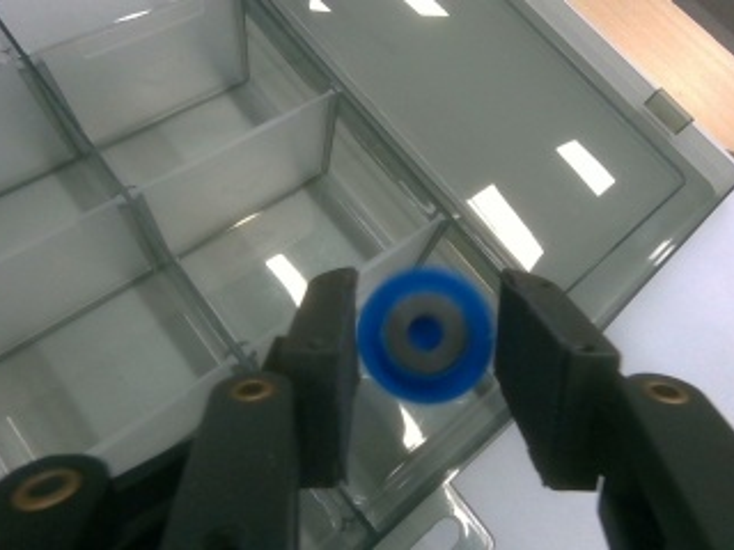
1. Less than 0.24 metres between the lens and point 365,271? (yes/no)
yes
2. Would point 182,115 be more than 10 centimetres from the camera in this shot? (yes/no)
yes
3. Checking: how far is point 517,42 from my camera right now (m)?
0.216 metres
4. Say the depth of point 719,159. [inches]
7.8 inches
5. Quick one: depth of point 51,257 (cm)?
11.8 centimetres
